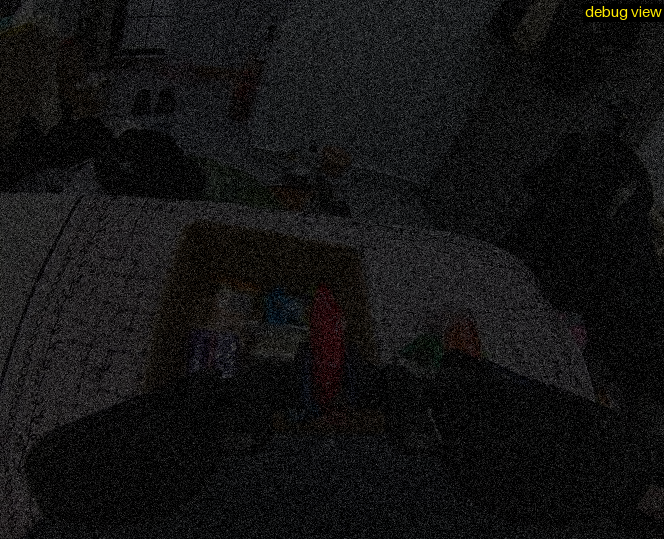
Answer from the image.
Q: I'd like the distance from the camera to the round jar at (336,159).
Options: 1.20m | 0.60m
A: 1.20m
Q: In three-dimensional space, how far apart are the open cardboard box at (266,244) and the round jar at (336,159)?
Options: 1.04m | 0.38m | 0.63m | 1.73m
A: 1.04m
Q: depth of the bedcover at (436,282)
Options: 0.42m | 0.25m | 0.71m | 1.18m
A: 0.42m
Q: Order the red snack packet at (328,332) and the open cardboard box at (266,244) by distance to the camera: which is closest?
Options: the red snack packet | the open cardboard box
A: the red snack packet
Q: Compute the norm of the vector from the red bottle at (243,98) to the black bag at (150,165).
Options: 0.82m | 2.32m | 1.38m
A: 0.82m
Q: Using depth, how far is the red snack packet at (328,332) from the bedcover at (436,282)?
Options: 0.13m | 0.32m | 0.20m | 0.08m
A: 0.32m
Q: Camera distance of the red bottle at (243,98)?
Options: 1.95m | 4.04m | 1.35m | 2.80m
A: 1.35m
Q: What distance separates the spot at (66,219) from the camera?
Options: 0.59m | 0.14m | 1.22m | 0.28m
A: 0.28m
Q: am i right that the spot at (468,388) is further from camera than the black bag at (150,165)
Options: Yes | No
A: No
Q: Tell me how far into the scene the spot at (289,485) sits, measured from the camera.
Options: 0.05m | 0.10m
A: 0.05m
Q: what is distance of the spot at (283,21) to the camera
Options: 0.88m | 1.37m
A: 0.88m
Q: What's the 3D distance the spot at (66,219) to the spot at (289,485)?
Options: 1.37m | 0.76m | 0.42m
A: 0.42m
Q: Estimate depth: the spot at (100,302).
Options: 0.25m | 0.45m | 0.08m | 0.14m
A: 0.25m
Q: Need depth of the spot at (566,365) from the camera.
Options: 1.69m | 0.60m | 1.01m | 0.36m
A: 0.36m
